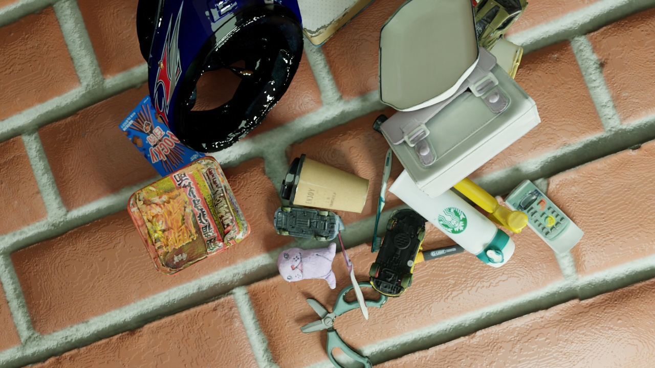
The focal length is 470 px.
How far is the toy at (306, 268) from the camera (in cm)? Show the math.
Edge pixels: (276, 264), (331, 264)
Actual size parallel to the image plane ≈ 9.8 cm
Size in pixels = 331 - 276 = 55 px
Depth = focal length · actual size / size in pixels = 470 · 9.8 / 55 = 83.7 cm
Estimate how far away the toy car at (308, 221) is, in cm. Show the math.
Edge pixels: (273, 219), (344, 228)
Actual size parallel to the image plane ≈ 12.7 cm
Size in pixels = √((344 - 273)² + (228 - 219)²) = 72 px
Depth = focal length · actual size / size in pixels = 470 · 12.7 / 72 = 82.9 cm
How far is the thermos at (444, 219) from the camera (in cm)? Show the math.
Edge pixels: (399, 175), (509, 258)
Actual size parallel to the image plane ≈ 23.4 cm
Size in pixels = √((509 - 399)² + (258 - 175)²) = 138 px
Depth = focal length · actual size / size in pixels = 470 · 23.4 / 138 = 79.7 cm
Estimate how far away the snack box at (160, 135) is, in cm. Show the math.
Edge pixels: (131, 111), (184, 166)
Actual size parallel to the image plane ≈ 14.1 cm
Size in pixels = √((184 - 131)² + (166 - 111)²) = 76 px
Depth = focal length · actual size / size in pixels = 470 · 14.1 / 76 = 87.2 cm
